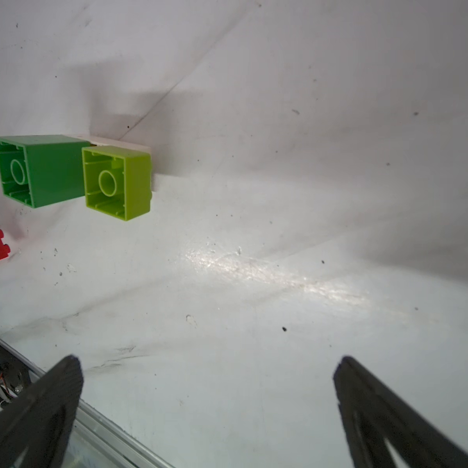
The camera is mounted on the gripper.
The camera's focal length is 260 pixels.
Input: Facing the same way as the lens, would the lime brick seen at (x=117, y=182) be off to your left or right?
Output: left
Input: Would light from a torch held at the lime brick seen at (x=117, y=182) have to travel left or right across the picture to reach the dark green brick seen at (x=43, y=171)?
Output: left
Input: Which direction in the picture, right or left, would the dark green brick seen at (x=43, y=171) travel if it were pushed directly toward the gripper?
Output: right
